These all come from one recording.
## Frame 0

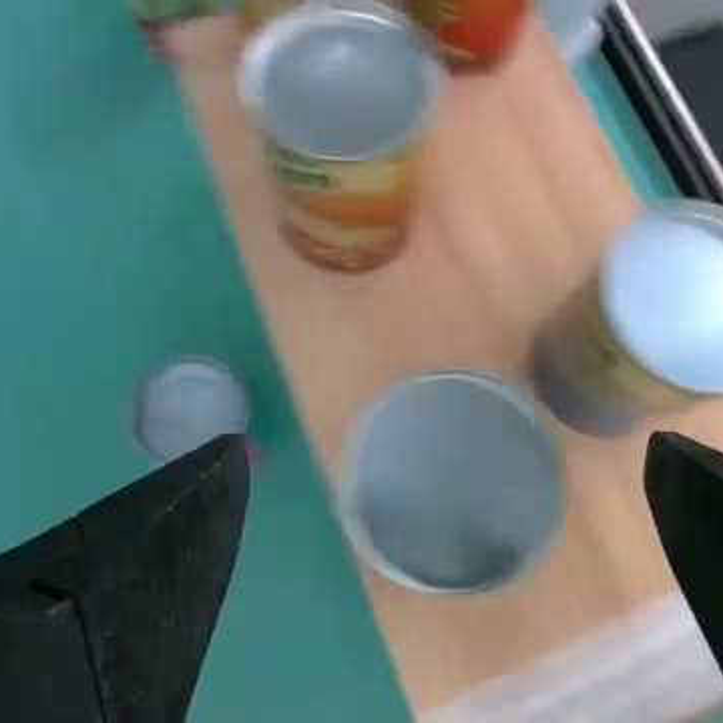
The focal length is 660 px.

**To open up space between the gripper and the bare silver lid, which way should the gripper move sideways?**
left

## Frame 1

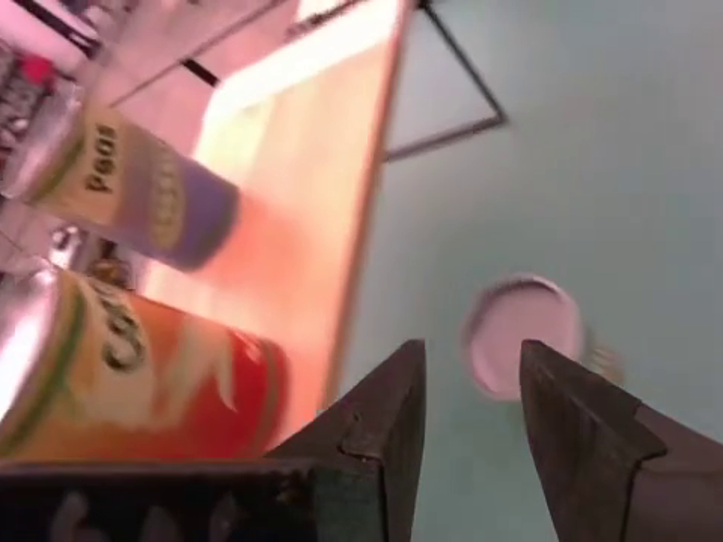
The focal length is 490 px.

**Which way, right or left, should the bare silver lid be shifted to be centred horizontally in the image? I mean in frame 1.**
right

